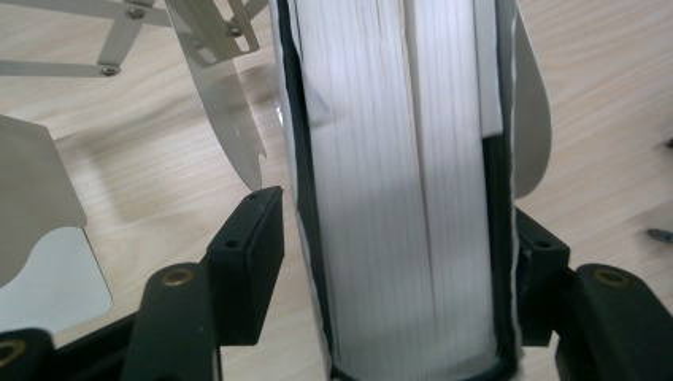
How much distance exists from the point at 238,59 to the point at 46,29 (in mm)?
142

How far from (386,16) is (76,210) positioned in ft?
0.858

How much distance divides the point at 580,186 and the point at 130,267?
0.376m

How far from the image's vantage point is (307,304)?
0.276 metres

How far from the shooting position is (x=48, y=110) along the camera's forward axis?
0.843ft

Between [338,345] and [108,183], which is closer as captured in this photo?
[338,345]

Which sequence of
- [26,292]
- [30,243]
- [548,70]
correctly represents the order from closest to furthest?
[30,243] < [26,292] < [548,70]

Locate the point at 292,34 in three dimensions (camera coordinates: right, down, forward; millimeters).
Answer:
(-9, -34, 74)

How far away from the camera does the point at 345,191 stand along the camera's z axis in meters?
0.076

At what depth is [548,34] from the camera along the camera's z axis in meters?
0.294

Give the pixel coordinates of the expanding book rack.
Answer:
(215, 102)

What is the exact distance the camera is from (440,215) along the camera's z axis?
3.07 inches

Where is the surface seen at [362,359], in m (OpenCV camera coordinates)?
(0.006, 0.039, 0.080)

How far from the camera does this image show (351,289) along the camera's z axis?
7.8cm

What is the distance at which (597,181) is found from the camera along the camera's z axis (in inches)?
11.74

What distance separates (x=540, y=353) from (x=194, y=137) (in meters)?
0.340

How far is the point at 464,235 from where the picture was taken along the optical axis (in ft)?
0.259

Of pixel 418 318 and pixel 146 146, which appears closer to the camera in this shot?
pixel 418 318
